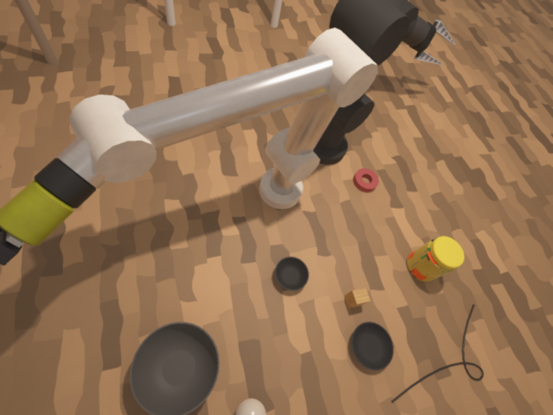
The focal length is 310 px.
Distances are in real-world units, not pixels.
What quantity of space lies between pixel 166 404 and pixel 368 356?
419 mm

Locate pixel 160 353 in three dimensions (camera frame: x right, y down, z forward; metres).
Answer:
(-0.229, 0.289, 0.617)

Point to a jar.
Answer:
(435, 259)

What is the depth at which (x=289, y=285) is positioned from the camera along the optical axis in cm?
73.0

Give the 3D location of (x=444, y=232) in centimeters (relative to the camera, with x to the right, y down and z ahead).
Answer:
(47.5, 7.1, 88.4)

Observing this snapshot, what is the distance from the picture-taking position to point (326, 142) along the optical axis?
87.8cm

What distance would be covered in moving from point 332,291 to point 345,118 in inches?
16.48

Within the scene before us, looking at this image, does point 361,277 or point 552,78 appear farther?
point 552,78

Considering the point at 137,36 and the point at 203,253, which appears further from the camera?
the point at 137,36

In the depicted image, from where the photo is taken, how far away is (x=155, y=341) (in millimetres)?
605

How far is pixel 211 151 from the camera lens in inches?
34.57

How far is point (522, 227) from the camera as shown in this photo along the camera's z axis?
0.942 meters

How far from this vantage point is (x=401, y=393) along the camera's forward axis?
663 mm

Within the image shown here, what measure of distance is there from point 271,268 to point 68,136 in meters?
0.633

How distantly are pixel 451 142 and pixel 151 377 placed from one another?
1107 millimetres

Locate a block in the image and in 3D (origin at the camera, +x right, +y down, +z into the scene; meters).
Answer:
(357,297), at (0.180, 0.202, 0.698)

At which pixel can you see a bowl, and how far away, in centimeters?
(174,369), 61.3 centimeters

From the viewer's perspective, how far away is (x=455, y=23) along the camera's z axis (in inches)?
57.38

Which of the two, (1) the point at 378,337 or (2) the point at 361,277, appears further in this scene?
(2) the point at 361,277

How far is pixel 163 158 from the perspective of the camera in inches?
33.04
